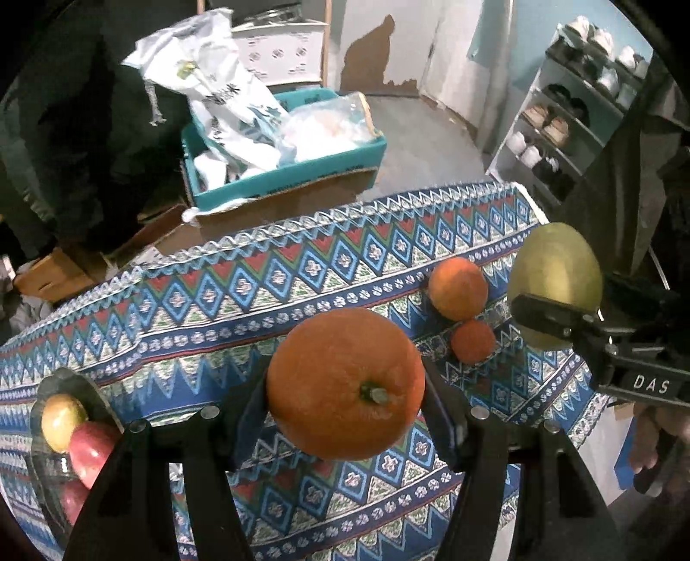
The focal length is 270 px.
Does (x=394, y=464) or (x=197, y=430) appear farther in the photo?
(x=394, y=464)

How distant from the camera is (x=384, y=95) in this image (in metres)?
1.33

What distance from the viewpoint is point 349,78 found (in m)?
1.16

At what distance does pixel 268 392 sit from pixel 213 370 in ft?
0.49

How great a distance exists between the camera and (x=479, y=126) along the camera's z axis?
109.4 centimetres

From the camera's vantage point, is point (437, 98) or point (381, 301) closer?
point (381, 301)

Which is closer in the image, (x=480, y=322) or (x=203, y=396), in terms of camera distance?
(x=203, y=396)

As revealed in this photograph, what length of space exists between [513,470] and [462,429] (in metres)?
0.23

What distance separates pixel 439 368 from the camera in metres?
0.25

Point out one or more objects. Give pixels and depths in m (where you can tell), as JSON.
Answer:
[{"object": "patterned tablecloth", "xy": [242, 298], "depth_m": 0.243}, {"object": "glass fruit bowl", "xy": [48, 468]}]

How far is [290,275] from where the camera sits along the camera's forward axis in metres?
0.26

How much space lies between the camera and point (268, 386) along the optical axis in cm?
8.9

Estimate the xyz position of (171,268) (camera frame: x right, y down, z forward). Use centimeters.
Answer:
(-17.6, -2.3, 23.1)

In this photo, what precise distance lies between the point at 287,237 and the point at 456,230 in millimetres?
219

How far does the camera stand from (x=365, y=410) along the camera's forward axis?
3.06 inches

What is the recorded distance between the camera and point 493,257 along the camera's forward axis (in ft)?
1.05

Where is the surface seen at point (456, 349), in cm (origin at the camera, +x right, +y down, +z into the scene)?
(11.3, 5.9, 24.3)

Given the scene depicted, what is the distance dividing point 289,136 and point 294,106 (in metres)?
0.19
